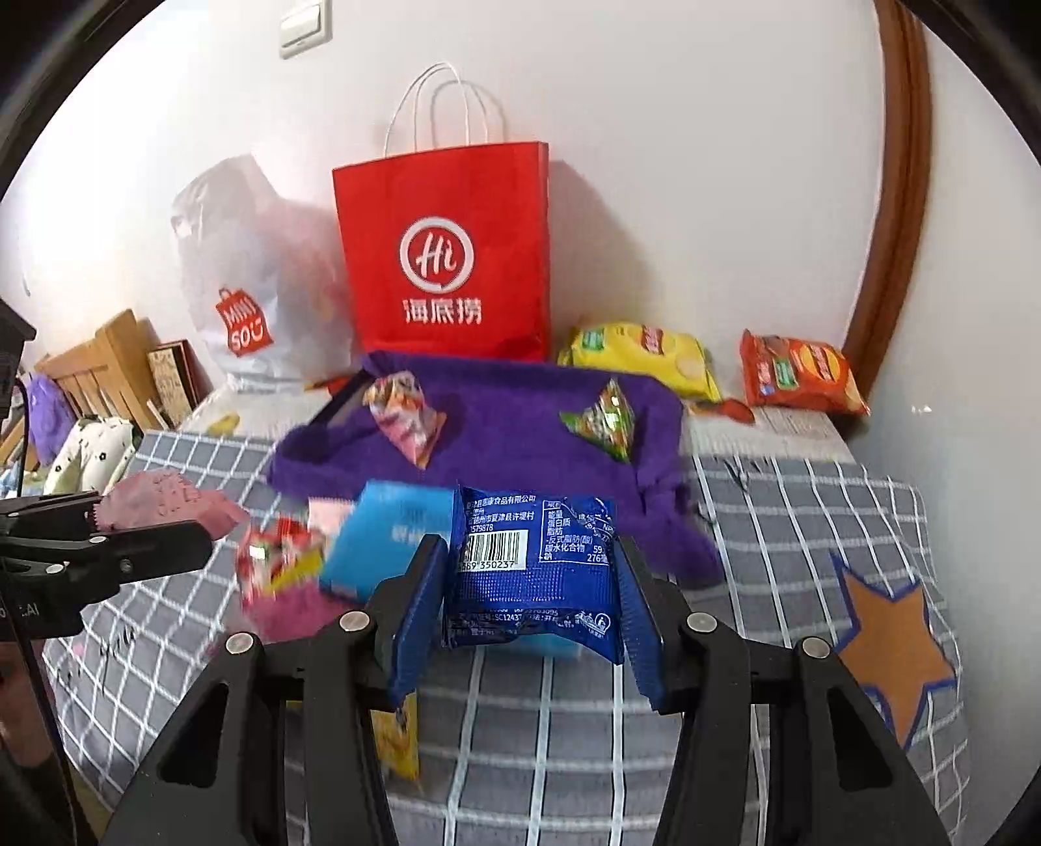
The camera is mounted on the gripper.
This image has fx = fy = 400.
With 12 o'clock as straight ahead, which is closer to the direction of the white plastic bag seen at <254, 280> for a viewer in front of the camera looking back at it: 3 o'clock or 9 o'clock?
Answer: 3 o'clock
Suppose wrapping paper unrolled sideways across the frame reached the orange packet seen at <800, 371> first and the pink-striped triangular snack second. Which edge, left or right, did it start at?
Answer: right
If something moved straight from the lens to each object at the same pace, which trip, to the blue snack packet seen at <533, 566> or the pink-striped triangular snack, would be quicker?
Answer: the blue snack packet
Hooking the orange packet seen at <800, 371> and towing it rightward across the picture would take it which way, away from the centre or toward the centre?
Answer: away from the centre
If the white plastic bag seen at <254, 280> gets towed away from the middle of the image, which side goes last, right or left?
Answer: right
